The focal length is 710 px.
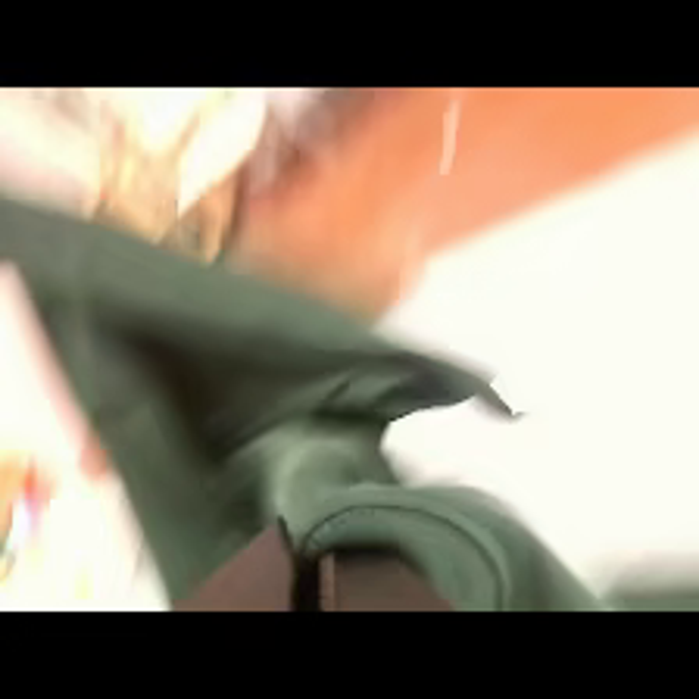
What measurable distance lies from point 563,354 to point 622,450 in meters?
0.111

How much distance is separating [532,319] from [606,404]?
12.4cm

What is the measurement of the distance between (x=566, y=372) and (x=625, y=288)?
0.272 feet

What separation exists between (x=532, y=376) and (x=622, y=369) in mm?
80

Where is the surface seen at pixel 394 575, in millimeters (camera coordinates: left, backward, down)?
(-18, -145, 38)

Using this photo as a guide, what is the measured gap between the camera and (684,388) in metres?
0.510

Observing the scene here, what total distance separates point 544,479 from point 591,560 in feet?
0.255

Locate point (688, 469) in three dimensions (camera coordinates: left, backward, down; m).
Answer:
(-0.257, -0.481, 0.053)

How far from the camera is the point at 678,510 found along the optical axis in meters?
0.473

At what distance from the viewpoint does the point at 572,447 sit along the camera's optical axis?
1.825 feet

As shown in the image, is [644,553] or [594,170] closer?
[644,553]

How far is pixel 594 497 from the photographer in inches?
20.60

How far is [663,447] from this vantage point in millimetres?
502

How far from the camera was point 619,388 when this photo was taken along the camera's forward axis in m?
0.550

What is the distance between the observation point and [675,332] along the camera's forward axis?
53.7 centimetres

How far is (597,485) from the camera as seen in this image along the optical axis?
526 mm

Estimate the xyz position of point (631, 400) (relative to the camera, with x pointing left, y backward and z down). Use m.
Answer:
(-0.246, -0.538, 0.008)

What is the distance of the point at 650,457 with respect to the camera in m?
0.505

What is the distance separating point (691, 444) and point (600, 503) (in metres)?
0.073
